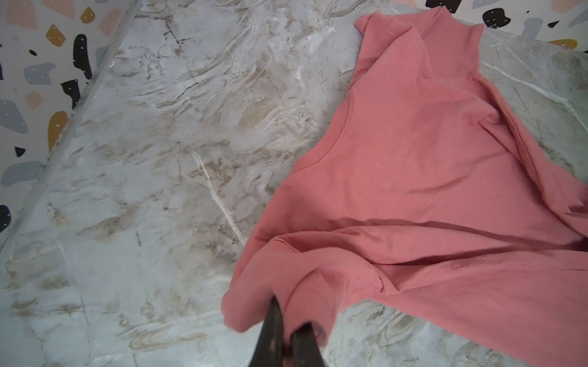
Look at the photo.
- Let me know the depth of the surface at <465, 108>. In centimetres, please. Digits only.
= 28.8
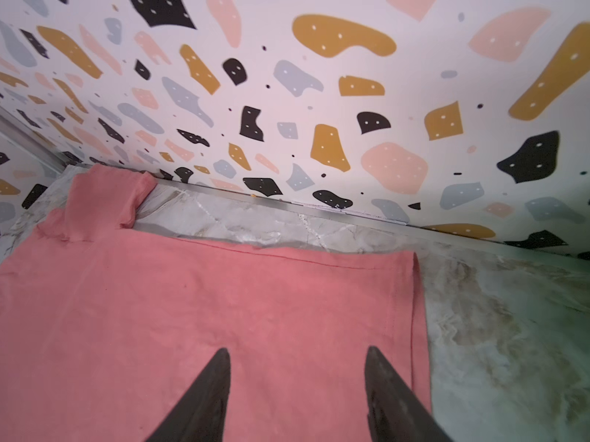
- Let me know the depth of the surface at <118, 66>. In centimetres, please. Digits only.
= 25.4
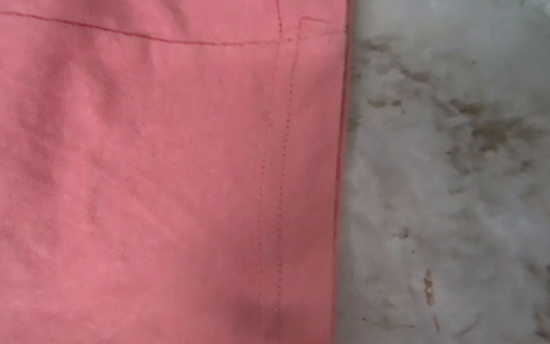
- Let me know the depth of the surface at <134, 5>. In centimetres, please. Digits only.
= 14.1
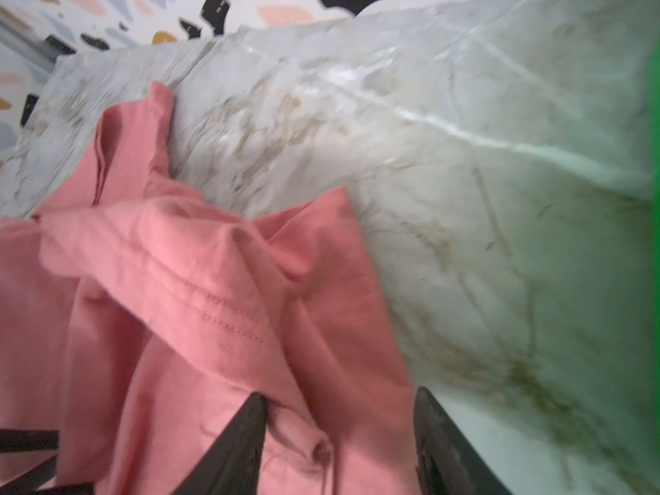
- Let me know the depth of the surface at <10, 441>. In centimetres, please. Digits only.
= 18.0
